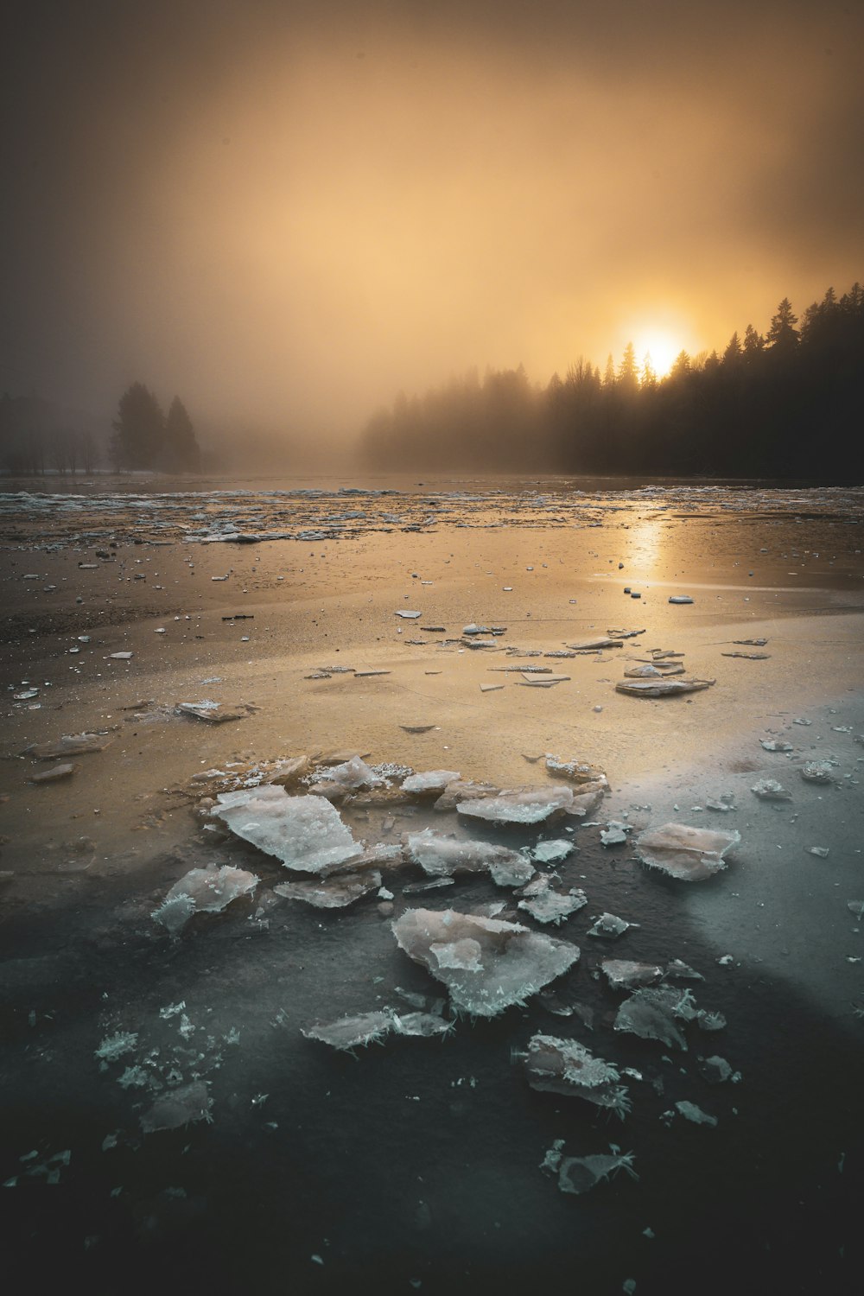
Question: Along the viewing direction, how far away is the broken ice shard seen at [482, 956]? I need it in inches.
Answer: 54.3 in

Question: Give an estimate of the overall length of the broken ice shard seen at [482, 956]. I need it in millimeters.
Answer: 340 mm

